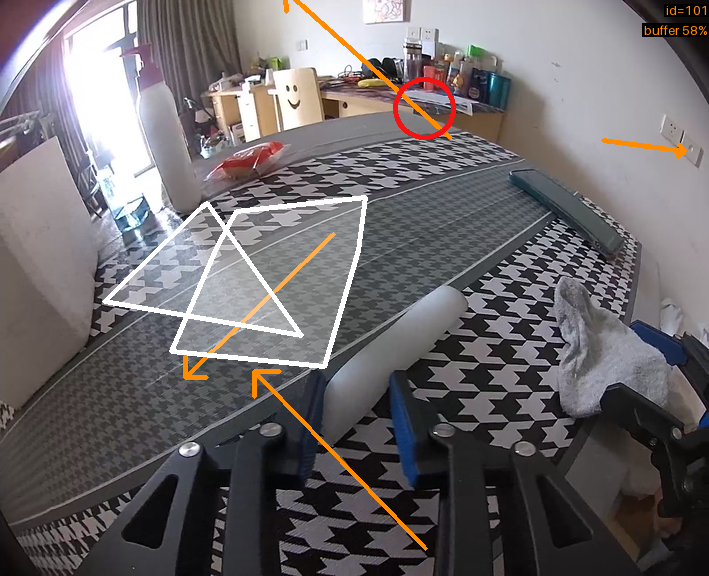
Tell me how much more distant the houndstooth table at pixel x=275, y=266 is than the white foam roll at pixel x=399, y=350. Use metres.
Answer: Roughly 0.050 m.
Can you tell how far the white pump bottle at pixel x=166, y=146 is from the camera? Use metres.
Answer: Roughly 0.176 m.
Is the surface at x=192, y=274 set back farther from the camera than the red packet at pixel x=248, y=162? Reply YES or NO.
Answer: NO.
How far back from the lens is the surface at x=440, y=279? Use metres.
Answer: Roughly 0.173 m.
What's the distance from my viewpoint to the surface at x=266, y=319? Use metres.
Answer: Roughly 0.155 m.
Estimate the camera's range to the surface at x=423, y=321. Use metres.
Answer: Roughly 0.140 m.
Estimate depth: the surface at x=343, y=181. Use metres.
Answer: Roughly 0.256 m.
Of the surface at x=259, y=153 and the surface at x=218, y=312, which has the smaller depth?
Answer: The surface at x=218, y=312.
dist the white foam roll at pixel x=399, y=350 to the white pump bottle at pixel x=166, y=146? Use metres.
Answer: Roughly 0.267 m.
